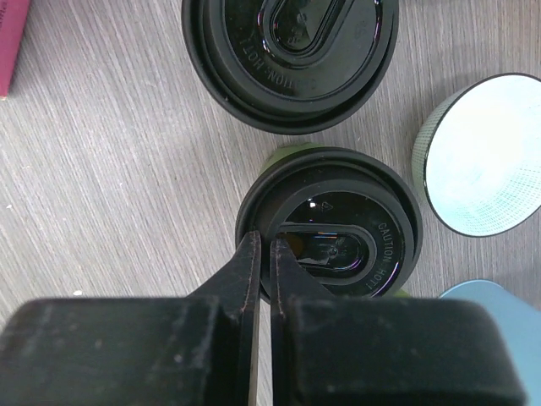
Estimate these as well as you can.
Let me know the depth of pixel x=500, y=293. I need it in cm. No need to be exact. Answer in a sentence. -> Pixel x=500, y=293 appears at a camera distance of 31 centimetres.
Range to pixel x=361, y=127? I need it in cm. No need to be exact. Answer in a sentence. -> From where the picture was taken, pixel x=361, y=127 is about 26 centimetres away.
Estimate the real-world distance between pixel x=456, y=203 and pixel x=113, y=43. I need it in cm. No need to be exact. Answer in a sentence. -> The vector from pixel x=456, y=203 to pixel x=113, y=43 has a length of 28 centimetres.
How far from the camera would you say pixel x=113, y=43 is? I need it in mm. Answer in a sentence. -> The camera is separated from pixel x=113, y=43 by 217 millimetres.
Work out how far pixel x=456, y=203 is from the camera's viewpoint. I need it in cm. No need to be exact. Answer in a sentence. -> Pixel x=456, y=203 has a depth from the camera of 26 centimetres.
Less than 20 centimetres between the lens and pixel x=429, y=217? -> nope
